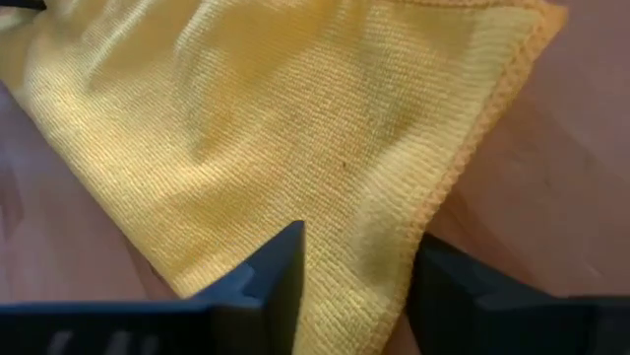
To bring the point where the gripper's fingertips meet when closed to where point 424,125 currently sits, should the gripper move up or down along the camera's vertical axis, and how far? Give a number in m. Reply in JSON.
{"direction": "up", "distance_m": 0.035}

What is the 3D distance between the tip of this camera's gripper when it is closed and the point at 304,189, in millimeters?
26

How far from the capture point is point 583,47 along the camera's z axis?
0.089 m

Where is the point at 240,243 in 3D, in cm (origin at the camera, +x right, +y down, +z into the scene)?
(-3.3, 2.7, 13.1)

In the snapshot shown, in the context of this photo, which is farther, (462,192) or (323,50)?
(323,50)

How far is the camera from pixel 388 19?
0.117 metres

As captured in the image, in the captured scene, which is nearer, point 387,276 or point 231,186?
point 387,276

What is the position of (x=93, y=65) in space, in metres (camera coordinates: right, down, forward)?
(-0.139, -0.069, 0.193)

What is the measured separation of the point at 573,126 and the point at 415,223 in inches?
2.04

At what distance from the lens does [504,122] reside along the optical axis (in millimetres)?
96

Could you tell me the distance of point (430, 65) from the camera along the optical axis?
104 millimetres

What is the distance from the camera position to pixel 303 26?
0.137m

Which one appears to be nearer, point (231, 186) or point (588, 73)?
point (588, 73)

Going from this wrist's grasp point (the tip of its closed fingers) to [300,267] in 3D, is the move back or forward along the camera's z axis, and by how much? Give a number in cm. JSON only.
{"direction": "back", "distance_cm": 1.8}

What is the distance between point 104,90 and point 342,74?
0.150 m

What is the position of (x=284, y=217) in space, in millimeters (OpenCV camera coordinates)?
(-14, 15, 125)

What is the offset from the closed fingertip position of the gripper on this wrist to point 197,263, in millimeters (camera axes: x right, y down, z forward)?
(-63, 18, 27)

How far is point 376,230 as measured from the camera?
0.313ft

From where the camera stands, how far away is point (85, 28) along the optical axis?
20.8 cm

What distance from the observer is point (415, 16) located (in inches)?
4.43

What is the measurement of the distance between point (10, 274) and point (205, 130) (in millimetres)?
209

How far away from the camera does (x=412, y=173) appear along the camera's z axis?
0.095m

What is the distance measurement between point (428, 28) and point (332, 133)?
4.9cm

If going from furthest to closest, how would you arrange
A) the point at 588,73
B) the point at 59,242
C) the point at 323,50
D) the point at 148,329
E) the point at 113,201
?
1. the point at 59,242
2. the point at 113,201
3. the point at 323,50
4. the point at 588,73
5. the point at 148,329

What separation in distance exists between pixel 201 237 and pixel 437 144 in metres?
0.102

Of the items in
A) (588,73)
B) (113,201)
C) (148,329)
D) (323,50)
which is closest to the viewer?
(148,329)

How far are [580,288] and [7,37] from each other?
0.370 meters
